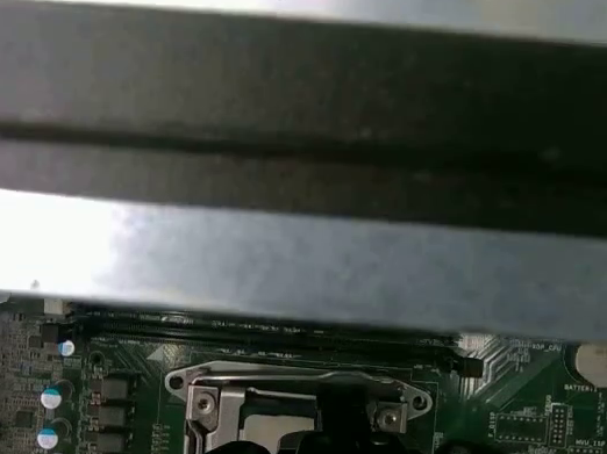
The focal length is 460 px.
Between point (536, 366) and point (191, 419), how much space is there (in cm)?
13.4

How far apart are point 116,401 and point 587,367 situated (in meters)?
0.179

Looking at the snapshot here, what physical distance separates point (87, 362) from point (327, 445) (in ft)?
0.366

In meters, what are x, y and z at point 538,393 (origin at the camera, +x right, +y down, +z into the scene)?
(0.091, 0.065, 0.175)

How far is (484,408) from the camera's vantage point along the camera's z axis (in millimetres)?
176

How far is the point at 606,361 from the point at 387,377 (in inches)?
3.25

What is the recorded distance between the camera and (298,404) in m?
0.171

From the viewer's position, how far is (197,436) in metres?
0.172

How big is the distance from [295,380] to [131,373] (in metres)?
0.064

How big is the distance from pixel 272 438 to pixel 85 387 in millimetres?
75

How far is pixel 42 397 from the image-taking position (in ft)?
0.558

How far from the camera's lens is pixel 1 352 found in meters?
0.179

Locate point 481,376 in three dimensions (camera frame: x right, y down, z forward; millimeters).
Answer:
(69, 58, 176)

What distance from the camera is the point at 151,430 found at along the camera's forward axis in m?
0.177

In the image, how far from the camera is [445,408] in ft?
0.577

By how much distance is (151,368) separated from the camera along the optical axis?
0.583ft

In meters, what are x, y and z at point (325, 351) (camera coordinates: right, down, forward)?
(0.008, 0.048, 0.176)

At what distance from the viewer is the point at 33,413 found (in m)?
0.178
